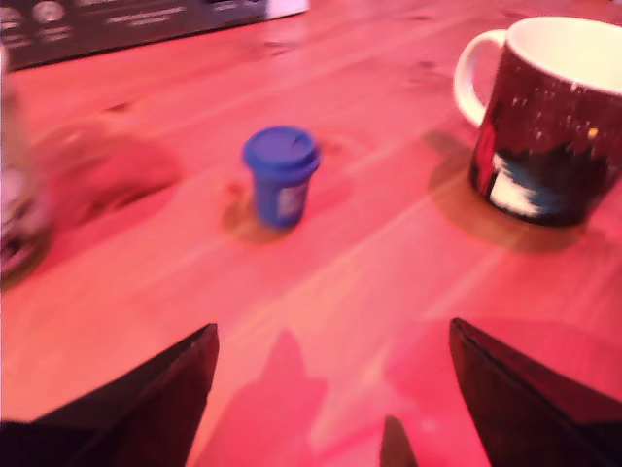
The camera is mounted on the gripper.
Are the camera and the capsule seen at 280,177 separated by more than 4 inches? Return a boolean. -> true
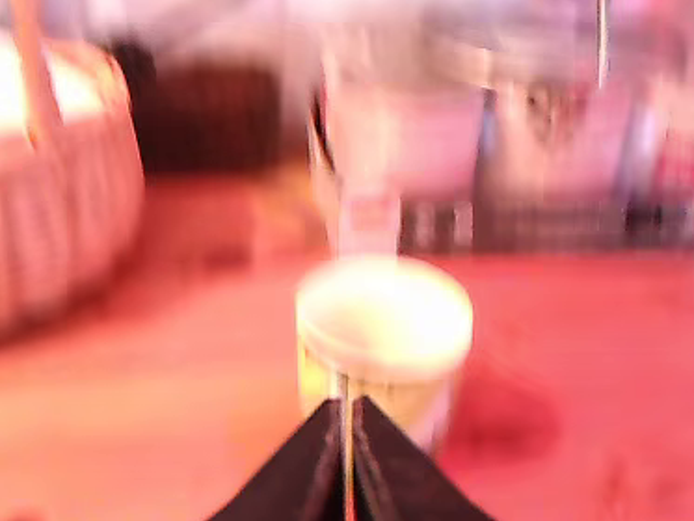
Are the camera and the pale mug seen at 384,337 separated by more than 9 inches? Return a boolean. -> true
